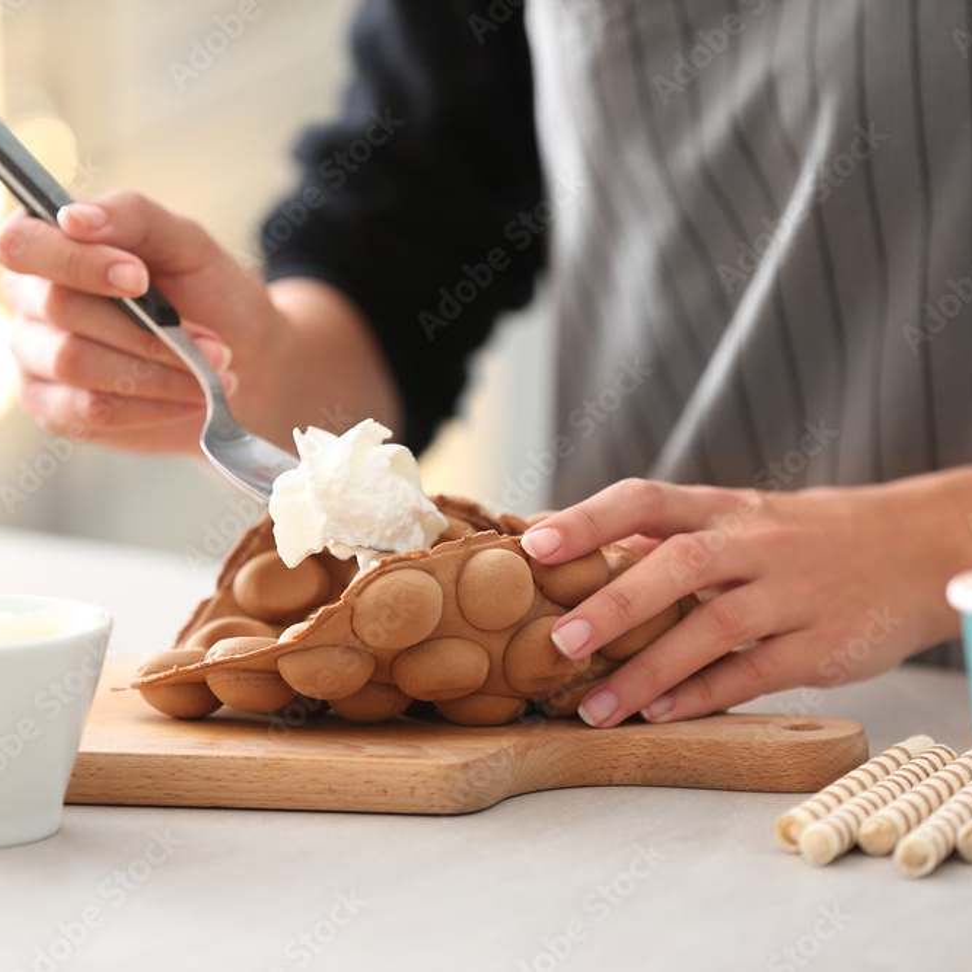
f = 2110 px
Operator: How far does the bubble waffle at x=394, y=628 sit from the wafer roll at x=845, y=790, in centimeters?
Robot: 13.8 centimeters
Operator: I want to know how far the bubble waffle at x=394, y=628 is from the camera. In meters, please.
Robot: 0.618 meters
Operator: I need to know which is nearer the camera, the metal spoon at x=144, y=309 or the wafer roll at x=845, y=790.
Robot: The wafer roll
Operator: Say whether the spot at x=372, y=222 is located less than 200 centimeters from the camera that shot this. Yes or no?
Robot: Yes
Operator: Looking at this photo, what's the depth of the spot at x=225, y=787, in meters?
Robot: 0.615 meters
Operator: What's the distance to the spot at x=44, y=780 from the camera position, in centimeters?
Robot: 58.4 centimeters
